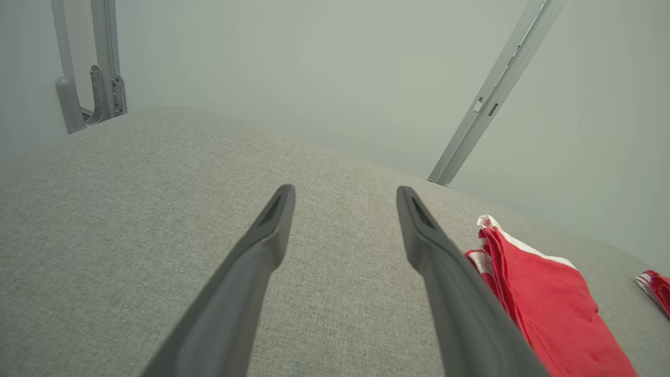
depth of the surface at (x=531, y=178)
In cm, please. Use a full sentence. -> In this image, the depth of the surface at (x=531, y=178) is roughly 73.7 centimeters.
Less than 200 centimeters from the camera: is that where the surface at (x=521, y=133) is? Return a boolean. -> true
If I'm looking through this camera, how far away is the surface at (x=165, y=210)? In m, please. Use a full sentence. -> Along the camera's viewing axis, the surface at (x=165, y=210) is 0.229 meters out.
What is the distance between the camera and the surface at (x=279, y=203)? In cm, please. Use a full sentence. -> The surface at (x=279, y=203) is at a depth of 9.2 centimeters.
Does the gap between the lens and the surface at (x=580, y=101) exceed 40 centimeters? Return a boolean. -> true
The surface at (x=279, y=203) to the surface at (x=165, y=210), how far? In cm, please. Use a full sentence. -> The distance separating the surface at (x=279, y=203) and the surface at (x=165, y=210) is roughly 19.2 centimeters.
